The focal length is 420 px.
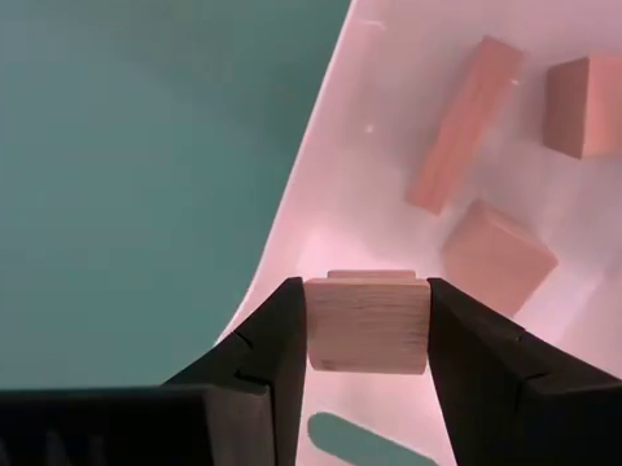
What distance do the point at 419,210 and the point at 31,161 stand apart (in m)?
0.209

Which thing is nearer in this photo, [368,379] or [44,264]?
[368,379]

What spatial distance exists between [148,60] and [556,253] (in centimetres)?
20.5

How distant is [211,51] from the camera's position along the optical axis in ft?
0.635

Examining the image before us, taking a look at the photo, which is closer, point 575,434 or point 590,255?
point 575,434

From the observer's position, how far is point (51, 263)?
0.255 m

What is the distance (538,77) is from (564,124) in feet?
0.097

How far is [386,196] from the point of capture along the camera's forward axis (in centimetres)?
18.8

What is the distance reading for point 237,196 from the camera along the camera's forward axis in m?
0.211

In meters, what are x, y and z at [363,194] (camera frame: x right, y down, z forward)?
(0.024, -0.017, 0.191)

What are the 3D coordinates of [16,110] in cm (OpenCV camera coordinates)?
(-15.6, -6.5, 23.0)

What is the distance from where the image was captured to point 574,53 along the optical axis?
0.501 ft

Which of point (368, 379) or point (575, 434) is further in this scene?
point (368, 379)

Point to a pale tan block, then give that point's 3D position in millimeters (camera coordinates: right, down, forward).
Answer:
(367, 321), at (13, 20, 95)

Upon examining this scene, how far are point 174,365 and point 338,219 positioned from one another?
138 millimetres

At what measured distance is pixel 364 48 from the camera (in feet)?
0.569

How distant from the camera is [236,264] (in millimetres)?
222

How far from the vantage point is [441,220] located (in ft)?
0.606
